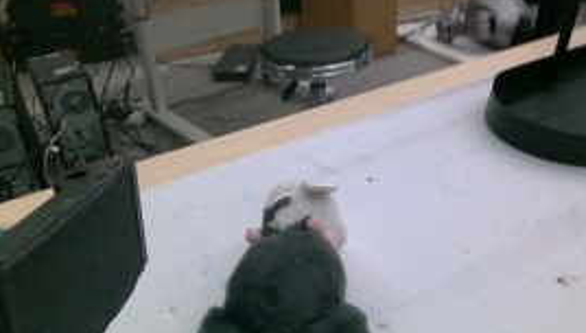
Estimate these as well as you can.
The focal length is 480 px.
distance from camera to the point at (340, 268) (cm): 24.1
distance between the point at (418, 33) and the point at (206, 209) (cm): 264.1
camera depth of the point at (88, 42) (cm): 258.8
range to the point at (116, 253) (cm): 8.5
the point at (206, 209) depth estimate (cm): 36.7
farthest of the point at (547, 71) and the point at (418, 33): point at (418, 33)
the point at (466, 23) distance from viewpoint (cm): 246.1
